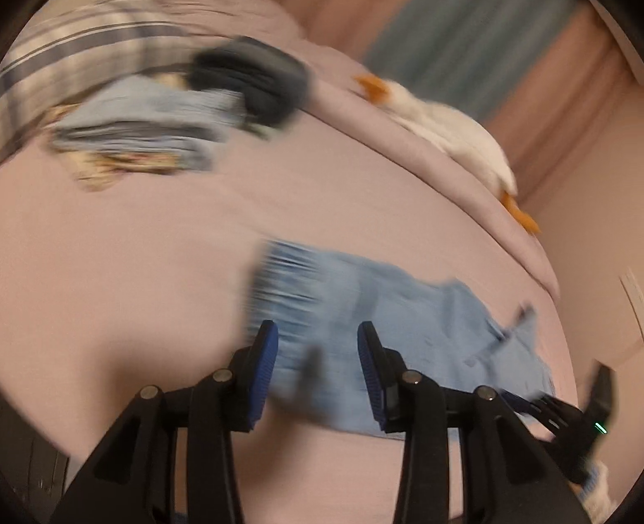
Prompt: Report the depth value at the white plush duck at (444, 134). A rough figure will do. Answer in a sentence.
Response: It's about 66 centimetres away.

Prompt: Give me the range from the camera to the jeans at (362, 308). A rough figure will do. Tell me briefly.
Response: 21 centimetres, roughly.

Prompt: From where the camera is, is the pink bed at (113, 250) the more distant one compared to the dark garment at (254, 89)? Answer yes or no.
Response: no

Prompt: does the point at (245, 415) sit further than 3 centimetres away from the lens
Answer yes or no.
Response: yes

